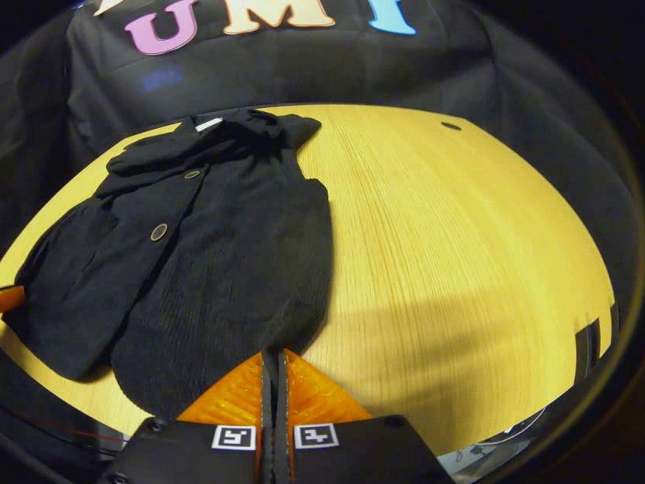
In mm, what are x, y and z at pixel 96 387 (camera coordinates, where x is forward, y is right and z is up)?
(100, -163, -120)

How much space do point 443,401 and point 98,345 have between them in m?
0.250

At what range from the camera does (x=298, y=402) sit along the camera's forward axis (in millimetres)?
86

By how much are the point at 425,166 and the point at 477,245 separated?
6.90 inches

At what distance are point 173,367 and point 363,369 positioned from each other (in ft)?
0.397

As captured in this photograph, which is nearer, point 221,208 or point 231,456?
point 231,456

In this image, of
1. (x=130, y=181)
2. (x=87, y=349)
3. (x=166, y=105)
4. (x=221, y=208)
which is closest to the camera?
(x=87, y=349)

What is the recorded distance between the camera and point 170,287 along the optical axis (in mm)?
167

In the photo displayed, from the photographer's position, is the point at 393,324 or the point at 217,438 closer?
the point at 217,438

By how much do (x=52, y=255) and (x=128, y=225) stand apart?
131 millimetres

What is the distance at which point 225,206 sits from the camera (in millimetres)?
243

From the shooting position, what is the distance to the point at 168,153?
0.292 metres

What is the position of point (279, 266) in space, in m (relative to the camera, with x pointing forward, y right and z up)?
(0.189, -0.032, -0.021)

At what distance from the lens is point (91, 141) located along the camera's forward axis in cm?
70.4

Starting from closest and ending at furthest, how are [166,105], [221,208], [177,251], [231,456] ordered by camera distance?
[231,456]
[177,251]
[221,208]
[166,105]

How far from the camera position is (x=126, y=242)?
0.203m

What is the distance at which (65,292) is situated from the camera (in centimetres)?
14.9

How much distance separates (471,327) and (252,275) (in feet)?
0.566

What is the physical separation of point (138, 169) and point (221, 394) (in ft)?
1.215

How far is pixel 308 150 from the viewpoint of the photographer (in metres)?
0.374

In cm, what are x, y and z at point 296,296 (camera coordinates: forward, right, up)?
(16.7, -1.7, -4.1)

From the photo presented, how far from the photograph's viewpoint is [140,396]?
0.100 meters

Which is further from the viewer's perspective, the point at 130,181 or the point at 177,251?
the point at 130,181
